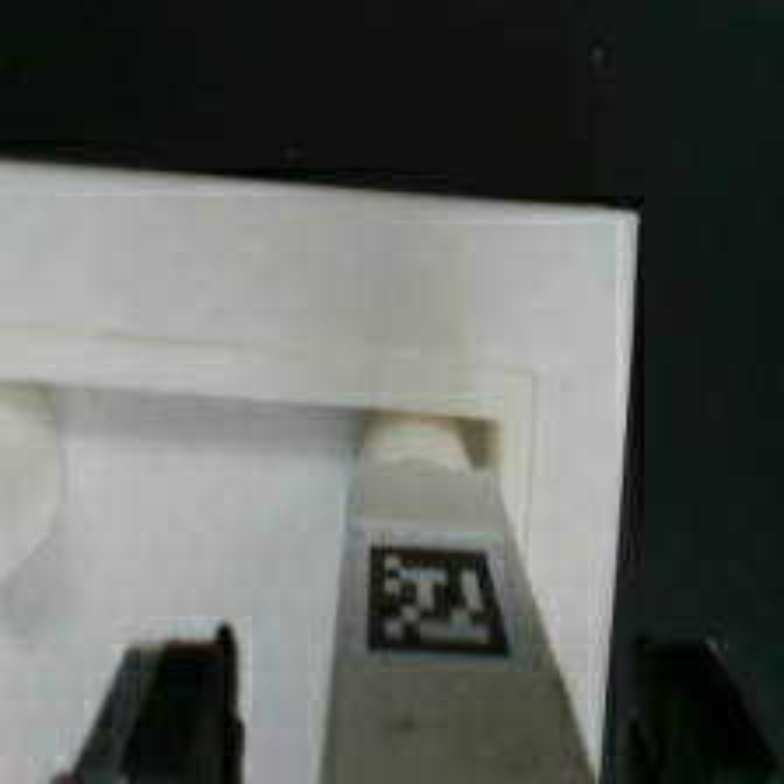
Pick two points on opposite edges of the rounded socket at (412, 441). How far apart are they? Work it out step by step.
Physical size ≈ 2.4 cm
Edge pixels: (367, 439), (464, 445)
Apparent size = √((464 - 367)² + (445 - 439)²) = 97 px
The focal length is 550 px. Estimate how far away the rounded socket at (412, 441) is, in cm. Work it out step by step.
Distance = focal length × physical size / apparent size = 550 × 2.4 / 97 = 13.6 cm
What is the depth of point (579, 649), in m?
0.129
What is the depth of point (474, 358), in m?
0.122
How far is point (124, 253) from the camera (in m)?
0.119
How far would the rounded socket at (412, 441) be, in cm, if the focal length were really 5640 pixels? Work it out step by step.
Distance = focal length × physical size / apparent size = 5640 × 2.4 / 97 = 139.5 cm
